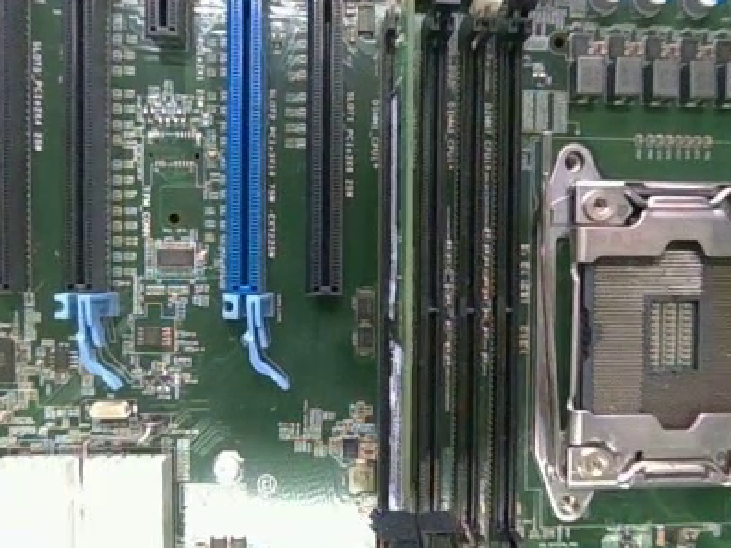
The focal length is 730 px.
1. Out of the point at (455,360) and the point at (397,524), which is closer in?
The point at (397,524).
2. the depth at the point at (368,408)?
19.5 cm.
3. Camera-to-point at (290,403) range?
19.4 cm.
4. How far into the scene is the point at (493,403), counting from the camera?
19.5 cm.
